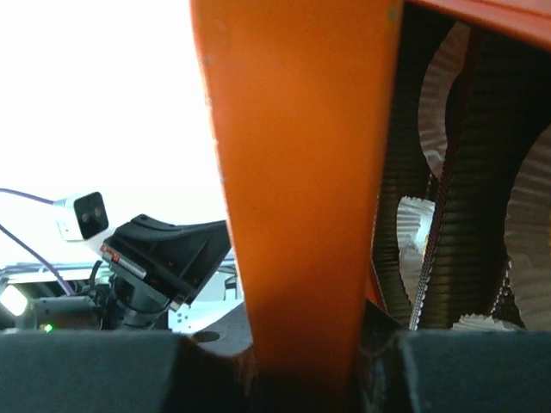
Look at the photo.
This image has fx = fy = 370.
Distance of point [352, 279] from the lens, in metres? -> 0.062 metres
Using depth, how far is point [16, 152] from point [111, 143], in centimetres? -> 18.9 centimetres
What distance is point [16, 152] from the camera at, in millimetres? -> 786 millimetres
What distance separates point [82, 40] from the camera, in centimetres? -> 62.8 centimetres
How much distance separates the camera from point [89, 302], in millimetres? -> 392 millimetres
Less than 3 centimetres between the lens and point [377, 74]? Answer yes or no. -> no
